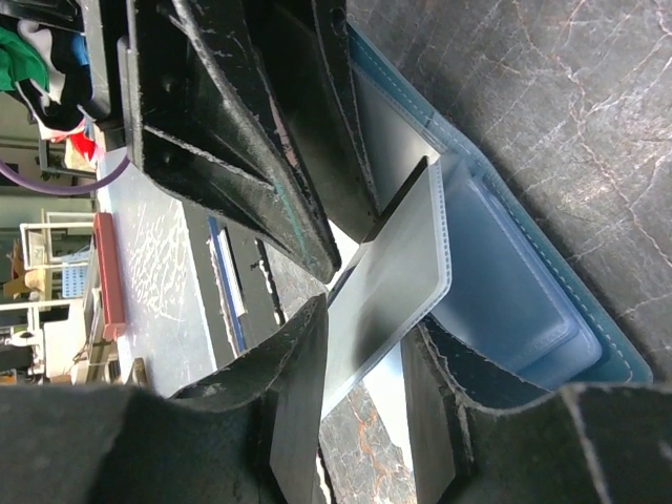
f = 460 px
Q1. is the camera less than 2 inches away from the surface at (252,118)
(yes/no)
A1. no

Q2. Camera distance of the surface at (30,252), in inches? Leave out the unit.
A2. 172.7

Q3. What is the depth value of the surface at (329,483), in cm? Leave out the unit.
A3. 23.5

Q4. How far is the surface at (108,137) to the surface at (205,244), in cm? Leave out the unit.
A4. 21.6

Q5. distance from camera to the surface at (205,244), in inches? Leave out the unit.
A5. 14.9

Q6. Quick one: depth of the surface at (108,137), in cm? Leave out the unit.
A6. 16.7

